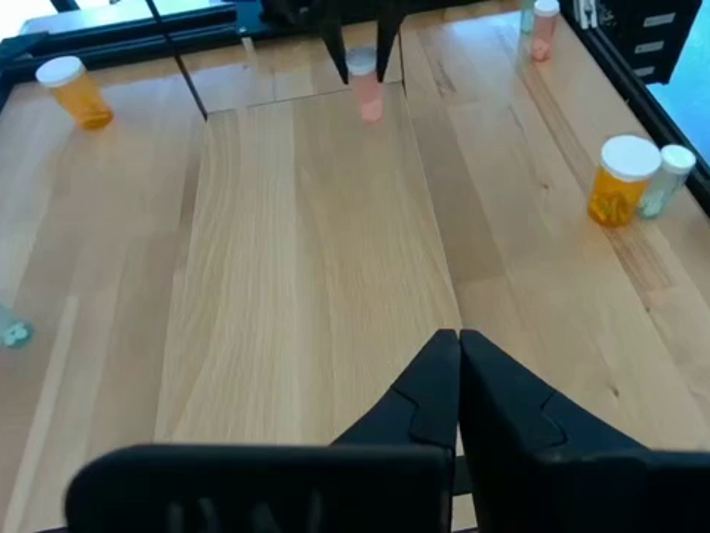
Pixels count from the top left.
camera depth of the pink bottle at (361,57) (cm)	38.0
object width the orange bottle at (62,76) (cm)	4.2
